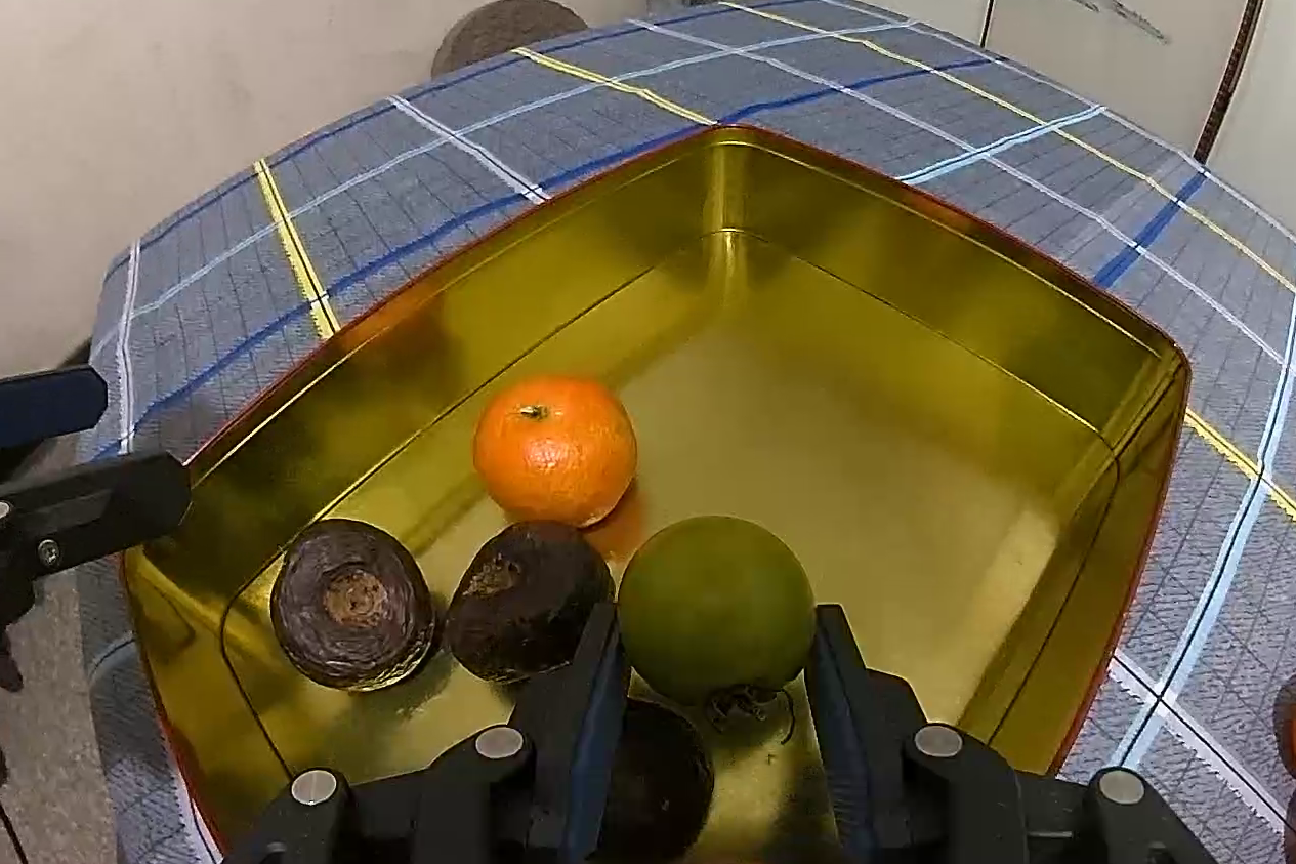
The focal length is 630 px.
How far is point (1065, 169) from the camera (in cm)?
30.4
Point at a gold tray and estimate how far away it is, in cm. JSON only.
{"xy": [835, 360], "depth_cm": 19.8}
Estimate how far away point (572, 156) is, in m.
0.286
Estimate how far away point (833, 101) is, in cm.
33.4
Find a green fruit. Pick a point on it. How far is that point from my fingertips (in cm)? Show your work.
Where the fingertips would meet: pixel (718, 635), depth ≈ 12.9 cm
Green fruit: pixel (716, 605), depth ≈ 9.8 cm
Forward = object depth − fingertip depth = 9.8 − 12.9 = -3.1 cm
Right of the fingertips ≈ -0.1 cm
Down from the fingertips ≈ -1.4 cm
Distance = √(forward² + right² + down²) = √((-3.1)² + (-0.1)² + (-1.4)²) = 3.4 cm
